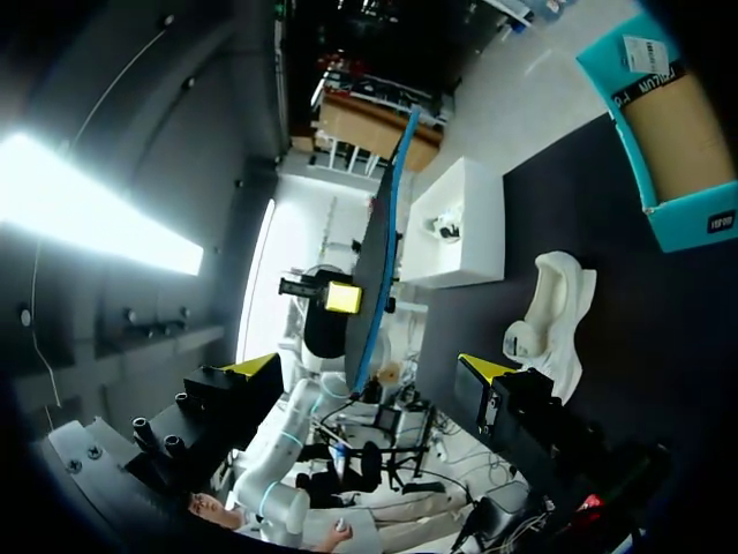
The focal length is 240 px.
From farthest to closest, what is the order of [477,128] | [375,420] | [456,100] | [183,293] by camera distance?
[183,293] > [456,100] > [477,128] > [375,420]

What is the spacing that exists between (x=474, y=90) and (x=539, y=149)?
160.2 centimetres

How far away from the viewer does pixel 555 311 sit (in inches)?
13.00

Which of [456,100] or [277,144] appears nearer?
[456,100]

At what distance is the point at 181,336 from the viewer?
2.65 m

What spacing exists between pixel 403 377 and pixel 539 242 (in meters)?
2.34

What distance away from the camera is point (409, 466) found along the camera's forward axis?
1820 mm

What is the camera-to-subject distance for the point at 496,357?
49.8 cm

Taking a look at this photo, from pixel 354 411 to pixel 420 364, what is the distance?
1592 mm

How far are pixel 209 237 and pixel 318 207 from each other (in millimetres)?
2296

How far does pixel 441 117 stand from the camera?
9.136ft

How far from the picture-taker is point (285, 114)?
3694 mm

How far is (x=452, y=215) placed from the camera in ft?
2.27

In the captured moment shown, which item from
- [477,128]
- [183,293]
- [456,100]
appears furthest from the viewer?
[183,293]

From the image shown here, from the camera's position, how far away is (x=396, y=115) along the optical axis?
113.88 inches

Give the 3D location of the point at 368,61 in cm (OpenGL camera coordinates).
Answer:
(-3.8, 315.0, -265.2)

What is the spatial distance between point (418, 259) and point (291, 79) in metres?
4.25

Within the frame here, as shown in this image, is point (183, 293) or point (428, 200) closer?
point (428, 200)

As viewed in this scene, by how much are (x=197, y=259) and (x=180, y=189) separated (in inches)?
57.63

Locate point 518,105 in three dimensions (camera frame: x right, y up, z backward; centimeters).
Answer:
(123.6, 139.8, -141.3)

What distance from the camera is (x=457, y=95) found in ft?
8.50

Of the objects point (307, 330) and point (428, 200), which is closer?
point (307, 330)

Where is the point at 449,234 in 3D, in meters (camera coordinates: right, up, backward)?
(0.251, 0.120, -0.753)
